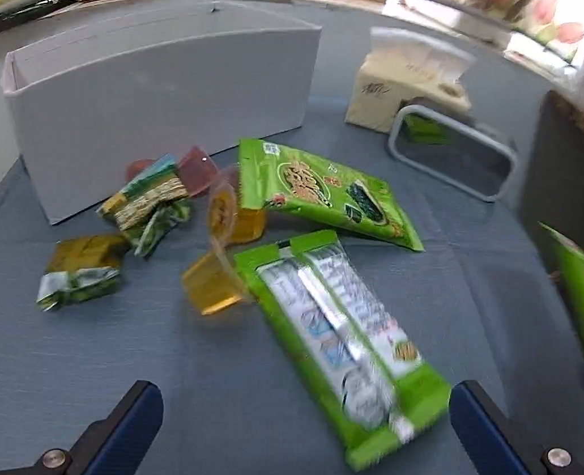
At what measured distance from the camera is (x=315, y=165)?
263 millimetres

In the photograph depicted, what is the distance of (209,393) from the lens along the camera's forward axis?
0.569 ft

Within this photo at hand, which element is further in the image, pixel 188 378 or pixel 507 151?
pixel 507 151

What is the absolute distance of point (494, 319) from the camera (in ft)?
0.757

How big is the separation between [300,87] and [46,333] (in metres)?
0.319

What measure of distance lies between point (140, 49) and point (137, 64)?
0.039 feet

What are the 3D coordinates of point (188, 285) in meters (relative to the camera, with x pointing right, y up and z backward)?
(-0.061, -0.027, -0.199)

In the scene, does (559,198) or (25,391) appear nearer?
(25,391)

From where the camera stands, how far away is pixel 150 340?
0.190 metres

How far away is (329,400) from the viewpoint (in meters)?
0.169

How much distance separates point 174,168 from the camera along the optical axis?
0.817ft

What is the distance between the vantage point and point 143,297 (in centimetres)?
21.0

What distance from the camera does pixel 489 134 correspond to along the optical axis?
1.005 feet

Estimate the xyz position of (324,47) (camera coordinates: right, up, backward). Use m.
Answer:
(0.048, 0.305, -0.498)

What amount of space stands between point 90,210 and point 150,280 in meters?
0.100

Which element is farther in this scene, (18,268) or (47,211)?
(47,211)

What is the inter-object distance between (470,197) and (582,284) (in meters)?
0.217

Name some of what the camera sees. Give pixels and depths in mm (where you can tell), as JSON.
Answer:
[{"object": "blue-clothed desk", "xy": [3, 377]}, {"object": "white box", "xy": [161, 99], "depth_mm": 248}, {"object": "tissue box", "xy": [394, 88], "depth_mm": 358}]
